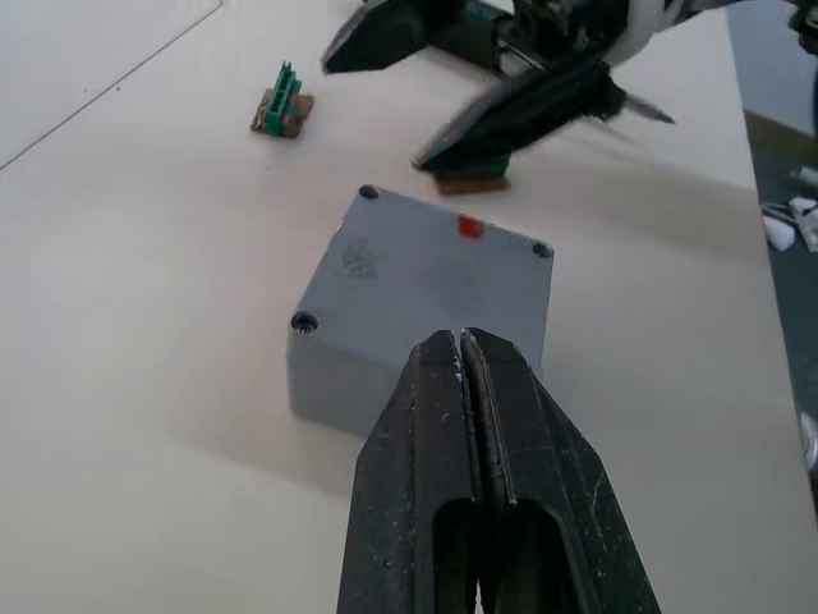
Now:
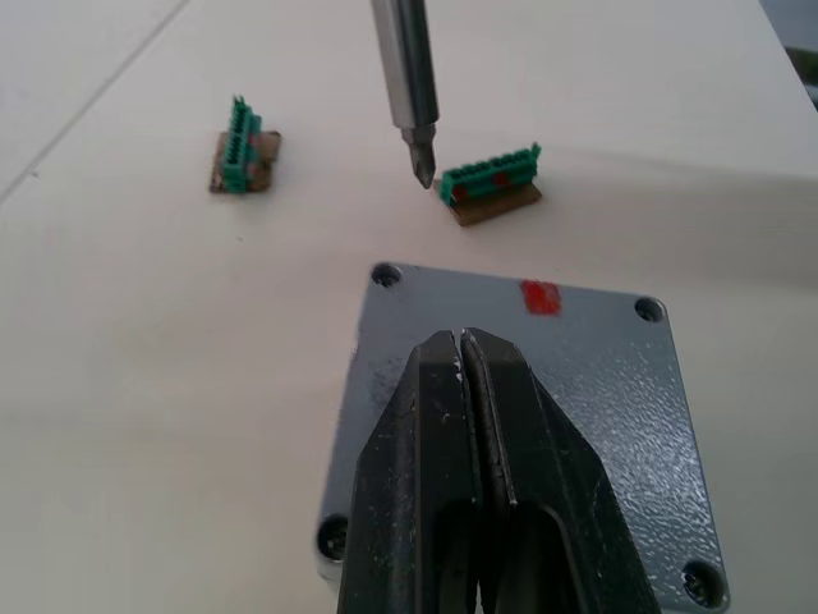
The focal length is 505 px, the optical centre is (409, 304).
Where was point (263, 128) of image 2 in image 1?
[301, 92]
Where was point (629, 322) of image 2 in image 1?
[526, 256]
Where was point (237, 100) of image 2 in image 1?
[285, 65]
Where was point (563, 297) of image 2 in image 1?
[485, 231]
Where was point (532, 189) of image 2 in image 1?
[502, 179]
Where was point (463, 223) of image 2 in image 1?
[441, 191]
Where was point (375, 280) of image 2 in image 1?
[361, 194]
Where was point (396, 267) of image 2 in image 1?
[377, 190]
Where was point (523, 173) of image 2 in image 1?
[497, 167]
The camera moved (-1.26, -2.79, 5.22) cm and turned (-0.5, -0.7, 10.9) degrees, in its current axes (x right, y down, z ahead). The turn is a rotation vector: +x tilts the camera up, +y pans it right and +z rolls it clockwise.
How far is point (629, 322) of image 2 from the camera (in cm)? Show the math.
In image 1: (526, 256)
Lens distortion: small
Without the rotation = (526, 256) rotated by (0.5, 0.7, -10.9) degrees = (521, 229)
Disparity in x = 521 - 629 = -108 px
Pixels from centre = 521 - 409 = 112 px
Depth = (focal length × move right - pixels from centre × move ahead) / disparity = (505 × (-1.26) - 112 × 5.22) / (-108) = (-636.3 - 584.64) / (-108) = -1220.94 / (-108) = 11.3 cm
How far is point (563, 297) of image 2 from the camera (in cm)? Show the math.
In image 1: (485, 231)
Lens distortion: small
Without the rotation = (485, 231) rotated by (0.5, 0.7, -10.9) degrees = (476, 213)
Disparity in x = 476 - 563 = -87 px
Pixels from centre = 476 - 409 = 67 px
Depth = (focal length × move right - pixels from centre × move ahead) / disparity = (505 × (-1.26) - 67 × 5.22) / (-87) = (-636.3 - 349.74) / (-87) = -986.04 / (-87) = 11.3 cm
